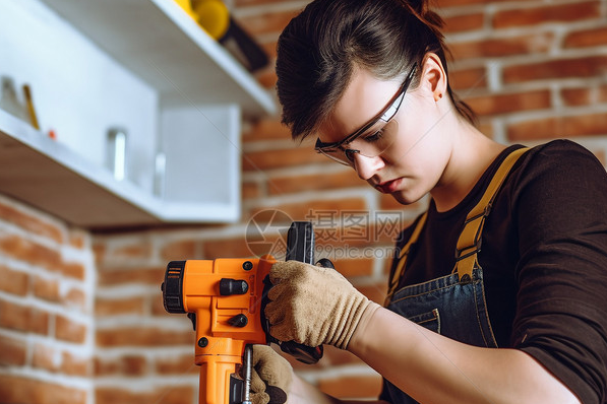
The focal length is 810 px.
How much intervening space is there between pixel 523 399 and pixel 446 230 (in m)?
0.42

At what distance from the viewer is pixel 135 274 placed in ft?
6.97

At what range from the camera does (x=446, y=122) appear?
1313mm

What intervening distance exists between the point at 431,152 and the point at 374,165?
95 millimetres

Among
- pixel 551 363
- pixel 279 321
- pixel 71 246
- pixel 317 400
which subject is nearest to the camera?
pixel 551 363

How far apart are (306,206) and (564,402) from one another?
1188mm

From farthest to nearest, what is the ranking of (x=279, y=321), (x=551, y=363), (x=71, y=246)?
(x=71, y=246)
(x=279, y=321)
(x=551, y=363)

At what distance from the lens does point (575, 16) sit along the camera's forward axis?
6.43 ft

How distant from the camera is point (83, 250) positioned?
212 centimetres

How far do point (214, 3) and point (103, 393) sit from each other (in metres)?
1.02

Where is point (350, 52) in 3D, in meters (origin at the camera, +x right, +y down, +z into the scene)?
(0.07, -0.22, 1.21)

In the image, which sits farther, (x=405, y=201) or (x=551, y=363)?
(x=405, y=201)

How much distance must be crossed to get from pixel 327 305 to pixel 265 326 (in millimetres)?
134

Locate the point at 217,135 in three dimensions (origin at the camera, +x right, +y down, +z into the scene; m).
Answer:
(-0.23, -0.17, 2.14)

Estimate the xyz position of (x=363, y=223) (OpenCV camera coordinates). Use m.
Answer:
(0.15, 0.05, 1.99)

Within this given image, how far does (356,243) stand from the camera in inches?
78.6

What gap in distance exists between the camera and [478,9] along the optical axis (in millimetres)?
2043

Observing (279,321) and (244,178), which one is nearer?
(279,321)

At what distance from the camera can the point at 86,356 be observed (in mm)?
2084

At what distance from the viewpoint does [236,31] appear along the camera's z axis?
80.6 inches

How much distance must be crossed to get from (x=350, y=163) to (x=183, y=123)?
963 mm

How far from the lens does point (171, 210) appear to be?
203cm

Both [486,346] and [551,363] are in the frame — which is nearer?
[551,363]
